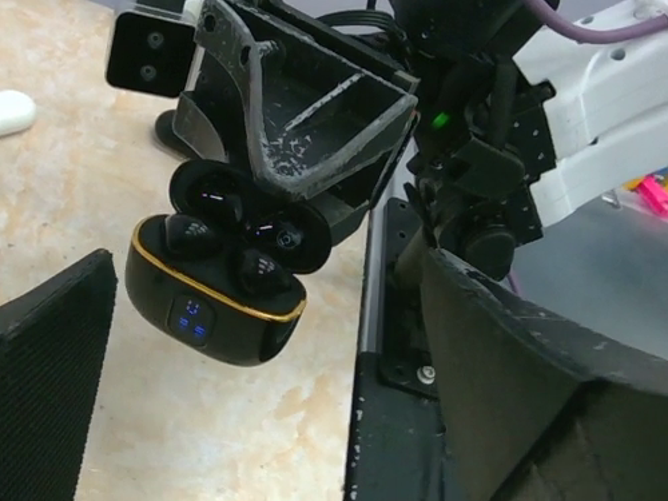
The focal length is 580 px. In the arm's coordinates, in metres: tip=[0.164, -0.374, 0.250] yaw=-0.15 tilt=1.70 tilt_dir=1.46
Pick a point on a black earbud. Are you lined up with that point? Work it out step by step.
Black earbud: pixel (190, 237)
Going straight down, the gripper lands at: (254, 295)
Error right in the picture ≈ -0.019 m
Error up in the picture ≈ 0.015 m
Picture right, in the arm's axes = (cos(yaw), sin(yaw)) = (cos(-0.15), sin(-0.15)) = (0.989, -0.149)
Picture up, in the arm's axes = (-sin(yaw), cos(yaw)) = (0.149, 0.989)
Move = error right * picture right + error up * picture up = -0.019 * (0.989, -0.149) + 0.015 * (0.149, 0.989) = (-0.017, 0.018) m
New position = tip + move = (0.164, -0.374) + (-0.017, 0.018) = (0.147, -0.356) m
Distance to move = sqrt((-0.017)^2 + 0.018^2) = 0.025 m
Lined up (within 0.02 m)? 0.025 >= 0.02, so no
